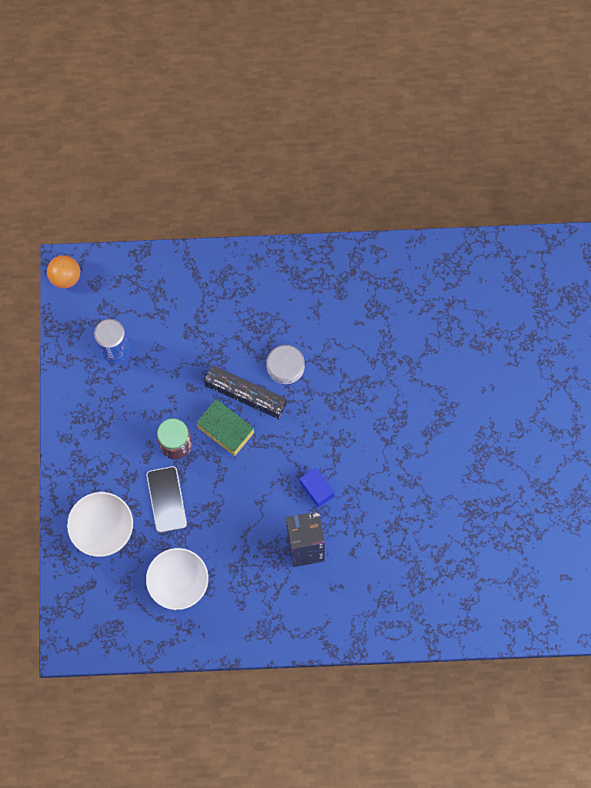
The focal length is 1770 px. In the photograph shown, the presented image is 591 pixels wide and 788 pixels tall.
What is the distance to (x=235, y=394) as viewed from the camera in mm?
3935

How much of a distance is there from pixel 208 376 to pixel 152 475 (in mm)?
251

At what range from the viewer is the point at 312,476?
388.0 centimetres

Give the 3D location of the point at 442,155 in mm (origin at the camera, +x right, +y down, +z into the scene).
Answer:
(412, -671, 4984)

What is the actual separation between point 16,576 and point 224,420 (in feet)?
3.349

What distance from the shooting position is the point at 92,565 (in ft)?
12.708

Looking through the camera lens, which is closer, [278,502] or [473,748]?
[278,502]

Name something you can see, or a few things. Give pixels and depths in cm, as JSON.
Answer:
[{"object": "can", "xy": [285, 364], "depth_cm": 396.4}, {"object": "box", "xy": [305, 539], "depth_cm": 368.6}]

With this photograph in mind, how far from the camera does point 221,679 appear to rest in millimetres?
4570

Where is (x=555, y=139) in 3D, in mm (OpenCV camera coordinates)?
(733, -716, 4993)

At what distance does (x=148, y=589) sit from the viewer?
150.00 inches

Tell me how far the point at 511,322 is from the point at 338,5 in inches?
59.30

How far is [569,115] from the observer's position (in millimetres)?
5014

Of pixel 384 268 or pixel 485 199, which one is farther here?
pixel 485 199

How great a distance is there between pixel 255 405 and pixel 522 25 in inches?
68.83

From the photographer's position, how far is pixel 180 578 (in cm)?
385.9

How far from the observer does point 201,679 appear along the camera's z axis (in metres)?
4.570

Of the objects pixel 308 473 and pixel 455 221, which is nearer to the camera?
pixel 308 473
